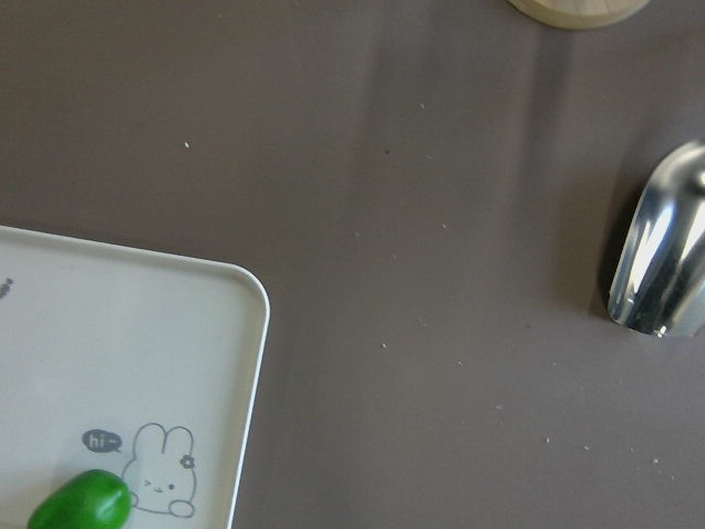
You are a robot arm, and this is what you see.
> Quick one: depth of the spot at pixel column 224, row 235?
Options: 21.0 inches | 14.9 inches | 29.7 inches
14.9 inches
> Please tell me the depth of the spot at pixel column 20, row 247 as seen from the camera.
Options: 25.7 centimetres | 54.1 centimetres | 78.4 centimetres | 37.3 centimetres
37.3 centimetres
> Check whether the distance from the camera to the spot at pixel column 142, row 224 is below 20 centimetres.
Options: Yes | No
No
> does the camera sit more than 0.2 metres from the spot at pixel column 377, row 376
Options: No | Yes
Yes
